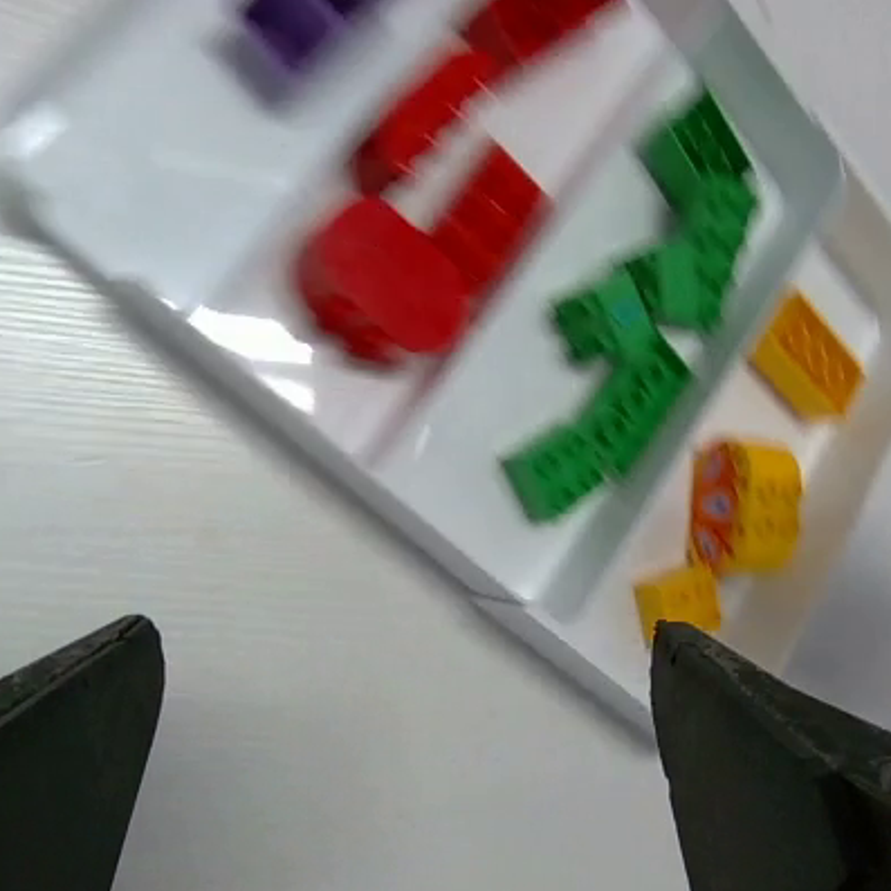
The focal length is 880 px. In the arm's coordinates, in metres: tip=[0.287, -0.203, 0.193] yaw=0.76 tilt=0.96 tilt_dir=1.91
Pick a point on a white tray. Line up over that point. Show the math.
White tray: at (178, 189)
Where the gripper would land: (163, 569)
Gap right in the picture ≈ 0.004 m
Gap up in the picture ≈ 0.132 m
Picture right, in the arm's axes = (cos(yaw), sin(yaw)) = (cos(0.76), sin(0.76)) = (0.725, 0.689)
Picture up, in the arm's axes = (-sin(yaw), cos(yaw)) = (-0.689, 0.725)
Move = gap right × picture right + gap up × picture up = 0.004 × (0.725, 0.689) + 0.132 × (-0.689, 0.725) = (-0.088, 0.098) m
Goal = tip + move = (0.287, -0.203) + (-0.088, 0.098) = (0.199, -0.105) m
Length of the move = √((-0.088)² + 0.098²) = 0.132 m
Lined up before moving (within 0.02 m)? 0.132 ≥ 0.02, so no
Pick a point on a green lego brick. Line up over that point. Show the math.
Green lego brick: at (553, 470)
Where the gripper would land: (163, 569)
Gap right in the picture ≈ 0.150 m
Gap up in the picture ≈ 0.037 m
Picture right, in the arm's axes = (cos(yaw), sin(yaw)) = (cos(0.76), sin(0.76)) = (0.725, 0.689)
Picture up, in the arm's axes = (-sin(yaw), cos(yaw)) = (-0.689, 0.725)
Move = gap right × picture right + gap up × picture up = 0.150 × (0.725, 0.689) + 0.037 × (-0.689, 0.725) = (0.083, 0.130) m
Goal = tip + move = (0.287, -0.203) + (0.083, 0.130) = (0.370, -0.073) m
Length of the move = √(0.083² + 0.130²) = 0.154 m
Lined up before moving (within 0.02 m)? 0.154 ≥ 0.02, so no
